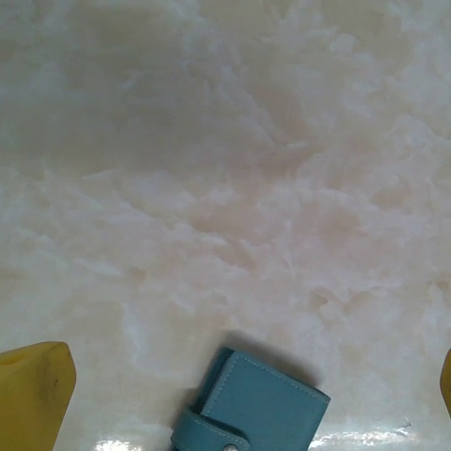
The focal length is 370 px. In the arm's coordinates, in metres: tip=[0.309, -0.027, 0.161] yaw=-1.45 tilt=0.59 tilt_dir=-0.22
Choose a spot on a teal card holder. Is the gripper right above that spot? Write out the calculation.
Teal card holder: pixel (249, 408)
Where the gripper would land: (208, 304)
Error right in the picture ≈ 0.024 m
Error up in the picture ≈ -0.059 m
Picture right, in the arm's axes = (cos(yaw), sin(yaw)) = (cos(-1.45), sin(-1.45)) = (0.121, -0.993)
Picture up, in the arm's axes = (-sin(yaw), cos(yaw)) = (0.993, 0.121)
Move = error right × picture right + error up × picture up = 0.024 × (0.121, -0.993) + (-0.059) × (0.993, 0.121) = (-0.056, -0.031) m
Target = tip + move = (0.309, -0.027) + (-0.056, -0.031) = (0.253, -0.058) m
Length of the move = √((-0.056)² + (-0.031)²) = 0.064 m
Lined up (within 0.02 m)? 0.064 ≥ 0.02, so no
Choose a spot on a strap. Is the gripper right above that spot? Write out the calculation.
Strap: pixel (195, 434)
Where the gripper would land: (208, 304)
Error right in the picture ≈ -0.008 m
Error up in the picture ≈ -0.071 m
Picture right, in the arm's axes = (cos(yaw), sin(yaw)) = (cos(-1.45), sin(-1.45)) = (0.121, -0.993)
Picture up, in the arm's axes = (-sin(yaw), cos(yaw)) = (0.993, 0.121)
Move = error right × picture right + error up × picture up = -0.008 × (0.121, -0.993) + (-0.071) × (0.993, 0.121) = (-0.071, -0.001) m
Target = tip + move = (0.309, -0.027) + (-0.071, -0.001) = (0.238, -0.028) m
Length of the move = √((-0.071)² + (-0.001)²) = 0.071 m
Lined up (within 0.02 m)? 0.071 ≥ 0.02, so no
